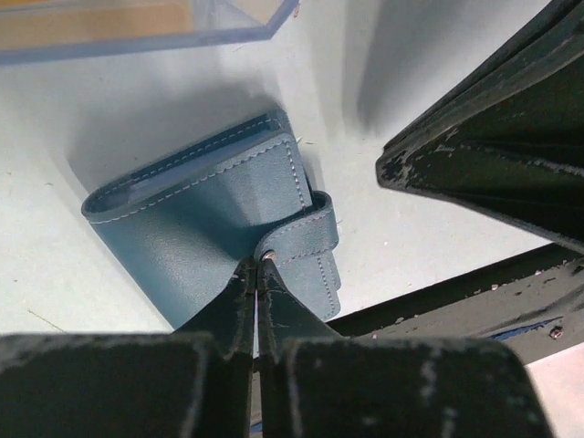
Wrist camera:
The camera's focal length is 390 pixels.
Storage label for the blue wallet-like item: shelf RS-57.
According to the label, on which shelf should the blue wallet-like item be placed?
The item should be placed on shelf RS-57.
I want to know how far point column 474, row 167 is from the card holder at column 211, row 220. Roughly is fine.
87 millimeters
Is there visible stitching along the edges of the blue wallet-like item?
Yes, stitching is visible along its edges.
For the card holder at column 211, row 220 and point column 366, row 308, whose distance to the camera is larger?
point column 366, row 308
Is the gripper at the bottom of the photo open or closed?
The gripper is closed, with its fingertips together.
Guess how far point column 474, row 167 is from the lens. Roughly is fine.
128 millimeters
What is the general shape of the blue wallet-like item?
The blue wallet-like item is roughly rectangular.
